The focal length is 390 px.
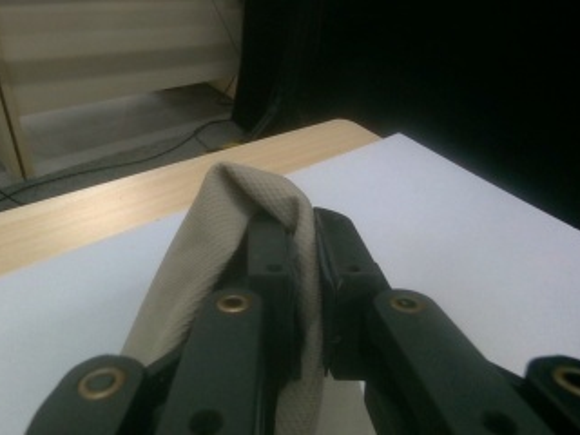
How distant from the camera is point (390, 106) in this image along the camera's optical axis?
1.248m

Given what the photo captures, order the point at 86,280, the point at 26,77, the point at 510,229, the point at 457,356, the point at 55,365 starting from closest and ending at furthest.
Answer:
the point at 457,356 → the point at 55,365 → the point at 86,280 → the point at 510,229 → the point at 26,77

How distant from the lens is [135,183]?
1.381ft

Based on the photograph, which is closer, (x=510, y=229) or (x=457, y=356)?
(x=457, y=356)

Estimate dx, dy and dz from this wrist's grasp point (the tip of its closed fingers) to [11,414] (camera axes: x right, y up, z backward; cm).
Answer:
(-15.9, -10.5, -9.7)

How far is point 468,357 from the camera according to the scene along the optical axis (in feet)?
0.188

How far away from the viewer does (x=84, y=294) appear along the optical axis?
0.914ft

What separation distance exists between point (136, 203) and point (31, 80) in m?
1.098

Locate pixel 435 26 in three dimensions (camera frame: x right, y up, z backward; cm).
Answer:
(38.9, 51.3, -108.1)

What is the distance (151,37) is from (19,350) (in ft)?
4.571

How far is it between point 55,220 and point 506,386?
1.292 ft

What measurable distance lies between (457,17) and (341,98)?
45.2cm

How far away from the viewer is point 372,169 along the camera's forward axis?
1.651 feet

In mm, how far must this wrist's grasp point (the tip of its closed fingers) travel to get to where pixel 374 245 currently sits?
287

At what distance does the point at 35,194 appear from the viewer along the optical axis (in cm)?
126.8

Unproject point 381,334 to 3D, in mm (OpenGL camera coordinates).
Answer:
(15, -19, -66)

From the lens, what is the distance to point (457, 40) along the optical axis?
1.044 m

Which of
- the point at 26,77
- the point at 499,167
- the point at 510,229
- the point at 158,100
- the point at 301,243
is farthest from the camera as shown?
the point at 158,100

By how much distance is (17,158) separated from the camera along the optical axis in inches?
49.95

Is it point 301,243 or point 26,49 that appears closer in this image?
point 301,243

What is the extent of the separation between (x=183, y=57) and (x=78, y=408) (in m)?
1.657

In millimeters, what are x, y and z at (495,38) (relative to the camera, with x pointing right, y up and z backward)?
(489, 427, -974)

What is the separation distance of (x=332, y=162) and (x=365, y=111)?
90.9 cm

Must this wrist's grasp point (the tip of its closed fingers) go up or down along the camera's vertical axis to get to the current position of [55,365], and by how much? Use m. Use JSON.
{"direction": "down", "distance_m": 0.086}

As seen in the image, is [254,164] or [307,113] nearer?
[254,164]

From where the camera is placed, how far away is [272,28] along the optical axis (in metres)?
1.356

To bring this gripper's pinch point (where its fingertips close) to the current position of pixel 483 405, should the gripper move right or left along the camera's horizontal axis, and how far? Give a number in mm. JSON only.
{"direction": "right", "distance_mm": 23}
